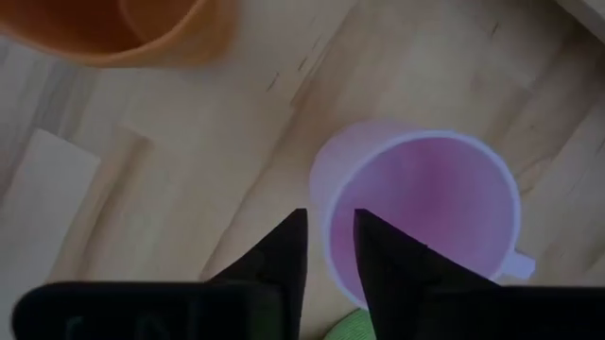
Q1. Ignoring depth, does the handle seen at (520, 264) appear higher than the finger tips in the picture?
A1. No.

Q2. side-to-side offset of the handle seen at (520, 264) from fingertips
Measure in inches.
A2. Best guess: 6.6 inches to the right.

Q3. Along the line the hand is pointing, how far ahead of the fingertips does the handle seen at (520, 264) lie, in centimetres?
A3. 11.2 centimetres in the pointing direction.

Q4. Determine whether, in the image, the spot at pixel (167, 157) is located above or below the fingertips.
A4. In the image, the spot at pixel (167, 157) is above the fingertips.

